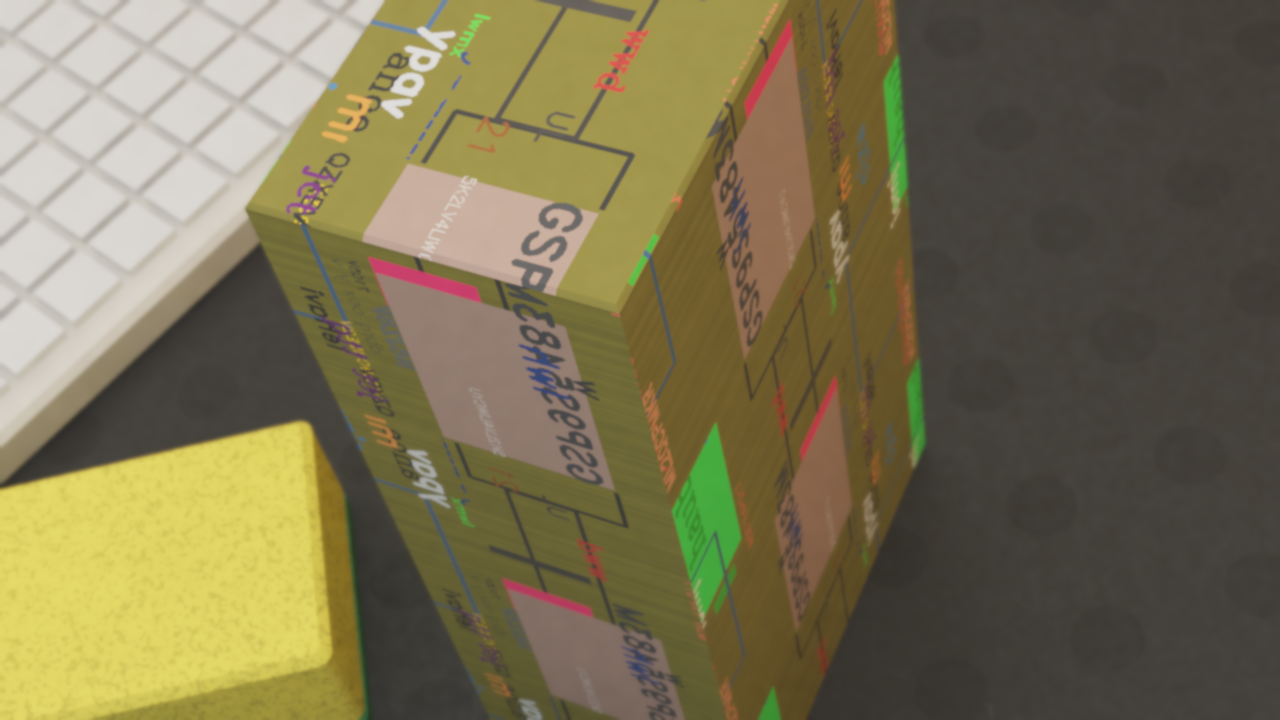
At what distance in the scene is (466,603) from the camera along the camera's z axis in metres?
0.39

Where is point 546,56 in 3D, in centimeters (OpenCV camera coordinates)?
(-1.4, -4.5, 30.7)

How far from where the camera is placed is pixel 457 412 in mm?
325

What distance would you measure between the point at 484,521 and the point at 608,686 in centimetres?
5.6

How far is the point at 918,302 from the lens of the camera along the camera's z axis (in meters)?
0.50

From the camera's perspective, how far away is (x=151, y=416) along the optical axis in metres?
0.51

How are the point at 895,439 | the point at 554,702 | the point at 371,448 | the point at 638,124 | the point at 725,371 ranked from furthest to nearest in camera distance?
the point at 895,439
the point at 554,702
the point at 371,448
the point at 725,371
the point at 638,124

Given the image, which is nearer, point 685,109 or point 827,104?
point 685,109

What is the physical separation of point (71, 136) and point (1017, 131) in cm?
24.9

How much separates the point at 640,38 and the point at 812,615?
155 millimetres

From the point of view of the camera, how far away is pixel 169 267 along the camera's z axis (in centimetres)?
52.1

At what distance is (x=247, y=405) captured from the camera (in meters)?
0.51

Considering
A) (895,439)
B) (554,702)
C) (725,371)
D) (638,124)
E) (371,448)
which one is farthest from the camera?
(895,439)

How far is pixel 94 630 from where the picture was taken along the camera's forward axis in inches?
17.13

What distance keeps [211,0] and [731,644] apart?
11.22 inches

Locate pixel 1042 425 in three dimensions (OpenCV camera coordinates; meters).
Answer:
(0.092, 0.015, 0.472)

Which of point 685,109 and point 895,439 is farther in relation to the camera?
point 895,439

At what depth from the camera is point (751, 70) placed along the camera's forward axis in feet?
0.99

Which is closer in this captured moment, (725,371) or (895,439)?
(725,371)

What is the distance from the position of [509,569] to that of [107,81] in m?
0.26

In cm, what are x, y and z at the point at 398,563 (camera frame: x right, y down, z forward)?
(-5.6, 4.7, 47.6)

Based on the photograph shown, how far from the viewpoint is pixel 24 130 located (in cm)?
55.3

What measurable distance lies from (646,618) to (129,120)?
258 mm
